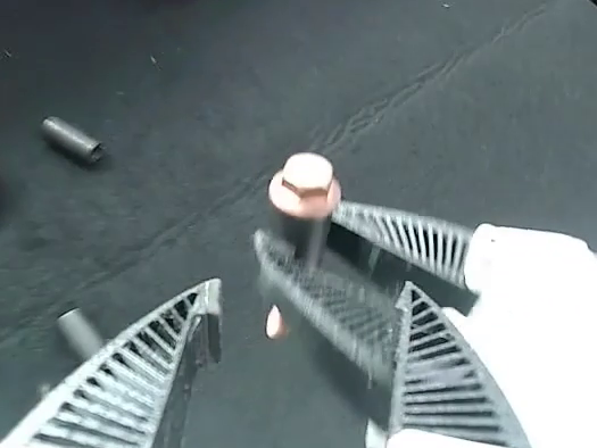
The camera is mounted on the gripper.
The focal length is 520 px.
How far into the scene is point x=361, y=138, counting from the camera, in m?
0.401 metres.
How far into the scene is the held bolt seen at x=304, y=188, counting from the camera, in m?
0.138 metres.
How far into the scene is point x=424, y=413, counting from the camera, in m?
0.094 metres.
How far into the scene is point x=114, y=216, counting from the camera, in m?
0.321 metres.
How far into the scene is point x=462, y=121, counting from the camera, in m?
0.437 metres.
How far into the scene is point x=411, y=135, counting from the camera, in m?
0.415 metres.
